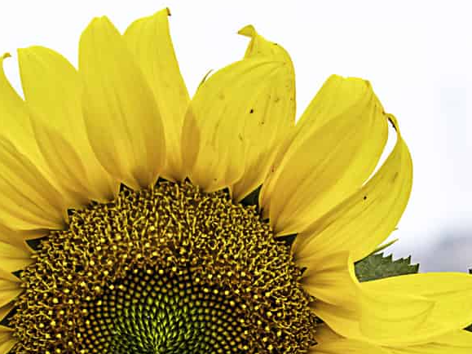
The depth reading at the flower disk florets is fifty-seven centimetres.
